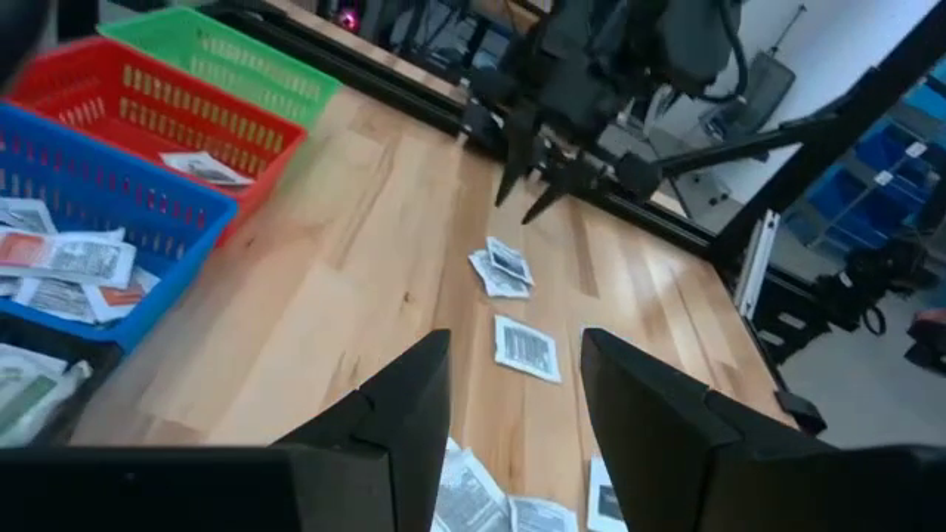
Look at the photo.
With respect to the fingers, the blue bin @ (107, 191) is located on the left.
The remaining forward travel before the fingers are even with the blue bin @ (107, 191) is 6.7 inches.
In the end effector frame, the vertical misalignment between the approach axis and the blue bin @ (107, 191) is 0.2 inches up.
